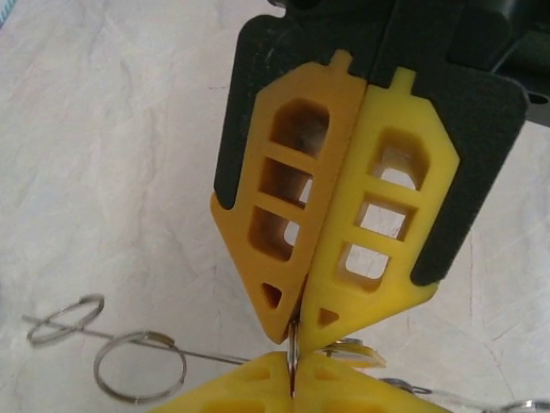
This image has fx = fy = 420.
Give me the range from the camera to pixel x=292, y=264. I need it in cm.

8.8 cm

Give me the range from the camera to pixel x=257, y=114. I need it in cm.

8.2 cm

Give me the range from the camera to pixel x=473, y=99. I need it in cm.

6.8 cm

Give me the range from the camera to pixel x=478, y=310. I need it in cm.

25.5 cm

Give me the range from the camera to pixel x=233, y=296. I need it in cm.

31.2 cm

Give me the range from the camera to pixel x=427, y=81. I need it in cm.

6.9 cm

